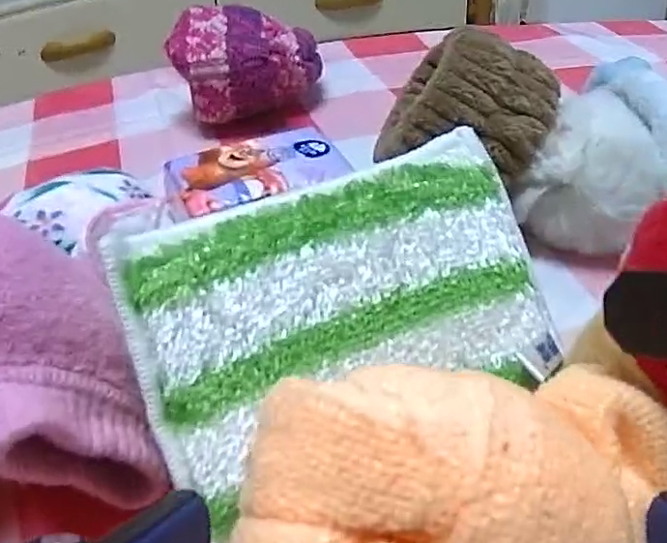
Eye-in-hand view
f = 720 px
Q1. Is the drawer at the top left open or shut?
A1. The drawer looks shut.

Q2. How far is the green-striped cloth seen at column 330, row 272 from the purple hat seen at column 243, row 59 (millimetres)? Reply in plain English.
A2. It comes to 187 millimeters.

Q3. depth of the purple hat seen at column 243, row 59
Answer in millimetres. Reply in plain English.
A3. 340 millimeters, roughly.

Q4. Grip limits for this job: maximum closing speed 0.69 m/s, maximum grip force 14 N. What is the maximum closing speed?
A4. The maximum closing speed is 0.69 m/s.

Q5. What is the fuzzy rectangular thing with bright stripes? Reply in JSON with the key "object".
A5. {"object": "cleaning cloth or pad"}

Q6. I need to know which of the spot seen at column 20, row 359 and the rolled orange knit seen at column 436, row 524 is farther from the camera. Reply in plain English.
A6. The spot seen at column 20, row 359, I'd say.

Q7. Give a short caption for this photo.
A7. Soft knits and a cloth on a checked tablecloth

